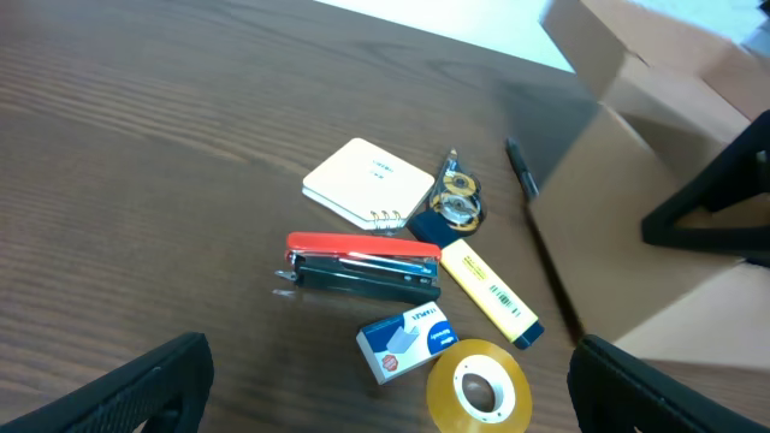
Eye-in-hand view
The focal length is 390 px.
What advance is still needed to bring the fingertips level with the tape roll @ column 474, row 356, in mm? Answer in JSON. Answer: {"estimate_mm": 93}
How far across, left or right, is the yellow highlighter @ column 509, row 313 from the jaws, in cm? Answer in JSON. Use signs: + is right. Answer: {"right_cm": 7.9}
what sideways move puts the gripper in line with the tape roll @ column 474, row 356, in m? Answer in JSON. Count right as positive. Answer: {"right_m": 0.050}
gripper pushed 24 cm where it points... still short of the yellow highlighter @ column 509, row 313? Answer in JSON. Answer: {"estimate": false}
